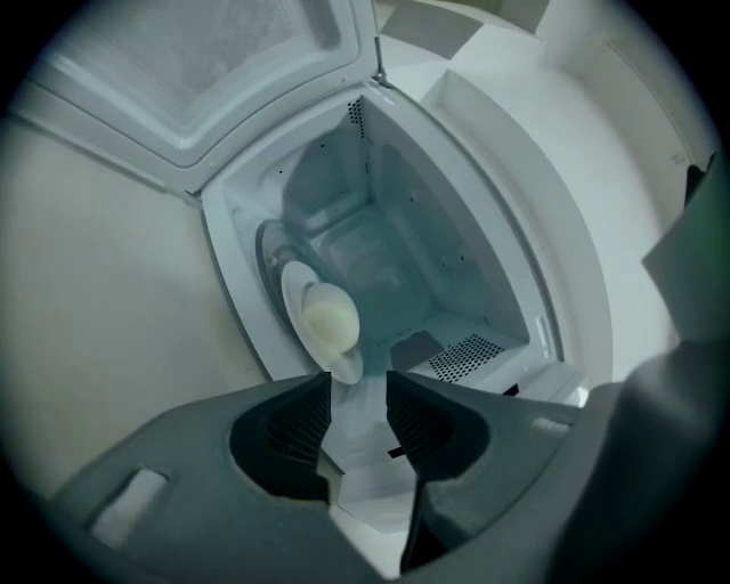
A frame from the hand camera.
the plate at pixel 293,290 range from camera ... 16.2 centimeters
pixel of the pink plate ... no pink plate visible
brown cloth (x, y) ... not in this picture
